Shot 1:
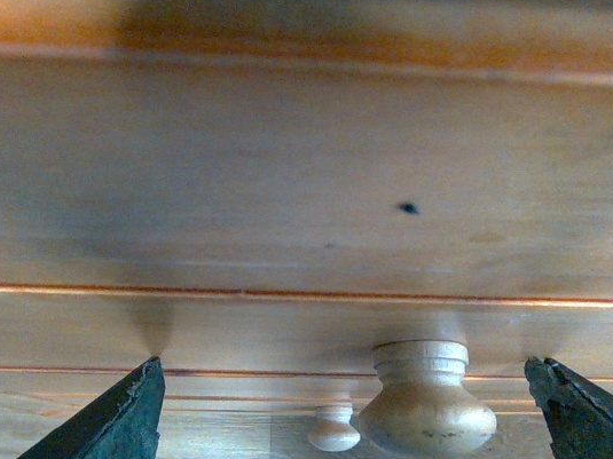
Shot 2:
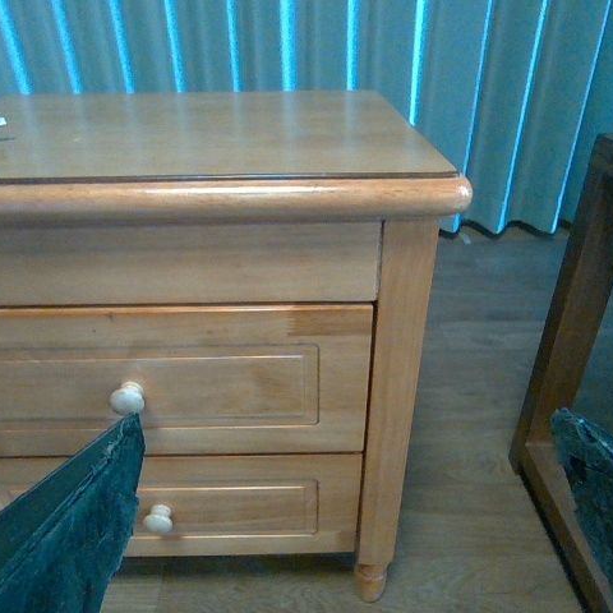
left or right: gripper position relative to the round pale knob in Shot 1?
Left.
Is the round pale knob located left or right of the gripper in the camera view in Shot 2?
Left.
